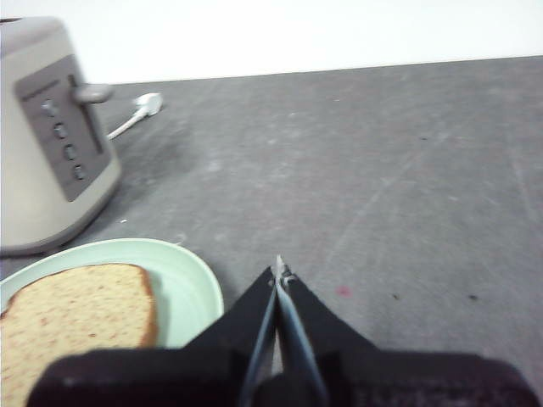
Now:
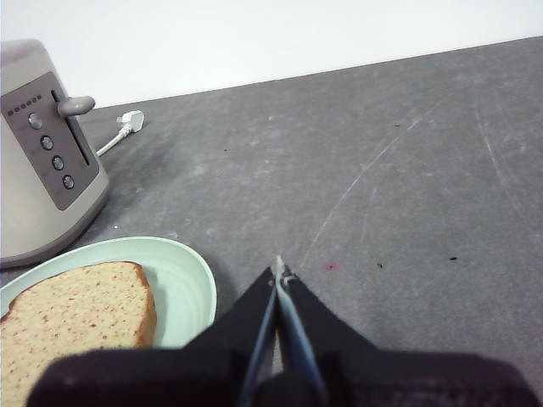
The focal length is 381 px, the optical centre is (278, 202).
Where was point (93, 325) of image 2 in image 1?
[93, 334]
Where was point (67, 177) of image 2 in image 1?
[78, 167]
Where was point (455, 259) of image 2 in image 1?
[475, 298]
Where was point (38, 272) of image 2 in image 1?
[40, 267]
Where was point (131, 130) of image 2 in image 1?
[147, 113]
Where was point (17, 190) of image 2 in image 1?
[25, 179]
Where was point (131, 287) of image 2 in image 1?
[135, 294]
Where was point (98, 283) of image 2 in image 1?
[101, 287]
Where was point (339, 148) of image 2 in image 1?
[360, 158]
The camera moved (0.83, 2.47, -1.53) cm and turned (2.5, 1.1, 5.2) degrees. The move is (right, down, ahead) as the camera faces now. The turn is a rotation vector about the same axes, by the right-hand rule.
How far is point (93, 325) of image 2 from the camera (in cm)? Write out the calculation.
Match in image 1: (93, 334)
Lens distortion: small
Without the rotation = (93, 334) rotated by (-2.5, -1.1, -5.2) degrees = (94, 371)
Shift in y = 371 - 325 = 46 px
Pixels from centre = 371 - 202 = 169 px
Depth = (focal length * move down - pixels from centre * move ahead) / shift = (381 * 2.47 - 169 * (-1.53)) / 46 = (941.07 - (-258.57)) / 46 = 1199.64 / 46 = 26.1 cm
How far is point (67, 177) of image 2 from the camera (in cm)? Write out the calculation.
Match in image 1: (78, 167)
Lens distortion: small
Without the rotation = (78, 167) rotated by (-2.5, -1.1, -5.2) degrees = (67, 202)
Shift in y = 202 - 177 = 25 px
Pixels from centre = 202 - 202 = 0 px
Depth = (focal length * move down - pixels from centre * move ahead) / shift = (381 * 2.47 - 0 * (-1.53)) / 25 = (941.07 - 0) / 25 = 941.07 / 25 = 37.6 cm
